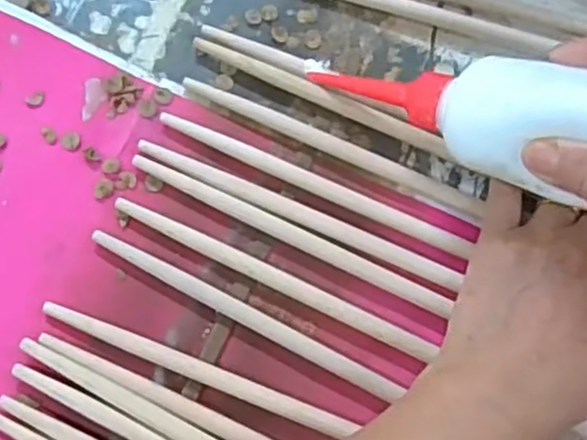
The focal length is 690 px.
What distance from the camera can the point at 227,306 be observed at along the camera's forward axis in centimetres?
37.1

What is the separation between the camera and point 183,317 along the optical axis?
1.198ft

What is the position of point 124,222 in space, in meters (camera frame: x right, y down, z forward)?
(-0.093, 0.001, 0.371)

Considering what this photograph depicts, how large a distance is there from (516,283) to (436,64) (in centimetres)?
14.8

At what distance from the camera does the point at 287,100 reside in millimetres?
405

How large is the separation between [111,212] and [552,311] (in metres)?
0.227

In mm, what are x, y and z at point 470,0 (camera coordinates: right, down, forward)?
(108, -137, 443)

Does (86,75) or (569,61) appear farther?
(86,75)

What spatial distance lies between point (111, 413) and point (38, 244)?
0.321 ft

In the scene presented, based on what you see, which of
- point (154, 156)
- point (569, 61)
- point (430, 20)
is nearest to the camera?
point (569, 61)

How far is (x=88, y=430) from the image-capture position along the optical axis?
1.113 ft

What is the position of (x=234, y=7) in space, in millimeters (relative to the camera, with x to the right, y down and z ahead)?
(-36, -130, 415)

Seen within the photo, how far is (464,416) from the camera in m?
0.322

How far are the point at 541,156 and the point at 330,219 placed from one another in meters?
0.114

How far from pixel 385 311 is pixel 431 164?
94mm

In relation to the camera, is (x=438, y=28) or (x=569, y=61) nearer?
(x=569, y=61)

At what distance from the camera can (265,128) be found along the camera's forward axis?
15.72 inches

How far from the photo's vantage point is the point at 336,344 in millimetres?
373

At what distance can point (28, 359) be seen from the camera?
0.339m

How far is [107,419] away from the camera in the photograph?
0.342 metres

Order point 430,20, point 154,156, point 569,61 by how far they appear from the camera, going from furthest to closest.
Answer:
point 430,20 > point 154,156 > point 569,61

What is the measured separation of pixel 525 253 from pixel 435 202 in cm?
5.8

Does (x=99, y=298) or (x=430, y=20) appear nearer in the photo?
(x=99, y=298)
